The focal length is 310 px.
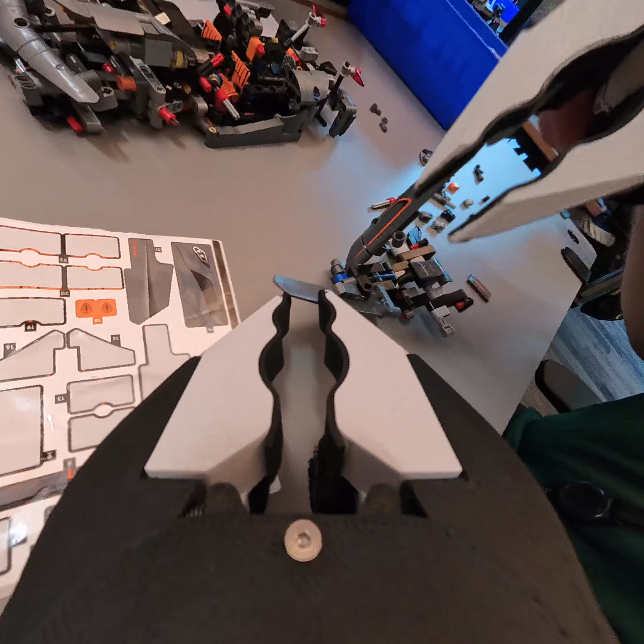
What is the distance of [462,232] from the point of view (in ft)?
0.464

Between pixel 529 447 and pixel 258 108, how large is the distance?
15.97 inches

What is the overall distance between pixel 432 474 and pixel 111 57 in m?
0.299

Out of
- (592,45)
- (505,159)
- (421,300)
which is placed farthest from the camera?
(505,159)

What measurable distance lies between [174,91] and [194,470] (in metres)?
0.239

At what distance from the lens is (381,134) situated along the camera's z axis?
399mm

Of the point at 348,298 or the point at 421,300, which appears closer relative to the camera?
the point at 348,298

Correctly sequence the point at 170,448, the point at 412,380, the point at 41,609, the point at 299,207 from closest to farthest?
the point at 41,609, the point at 170,448, the point at 412,380, the point at 299,207

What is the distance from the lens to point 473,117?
0.129 m

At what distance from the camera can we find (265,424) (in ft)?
0.236

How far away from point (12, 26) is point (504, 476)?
0.283 metres

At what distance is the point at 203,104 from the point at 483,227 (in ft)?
0.673

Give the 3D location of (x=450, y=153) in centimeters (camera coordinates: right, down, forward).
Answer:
(5.4, -7.0, 13.4)

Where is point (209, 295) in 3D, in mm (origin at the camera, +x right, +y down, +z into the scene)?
(-66, -15, 174)

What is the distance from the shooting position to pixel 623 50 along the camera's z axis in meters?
0.122

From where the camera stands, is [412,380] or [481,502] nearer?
[481,502]

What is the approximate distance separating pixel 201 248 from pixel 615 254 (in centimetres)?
108.4

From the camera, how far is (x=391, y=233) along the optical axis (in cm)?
16.9

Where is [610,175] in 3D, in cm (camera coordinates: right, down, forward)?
(10.6, -5.4, 12.0)

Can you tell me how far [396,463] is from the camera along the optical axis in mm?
65

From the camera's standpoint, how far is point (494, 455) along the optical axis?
0.068 metres

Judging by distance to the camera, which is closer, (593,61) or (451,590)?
(451,590)

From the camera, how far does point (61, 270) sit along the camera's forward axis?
0.140 meters
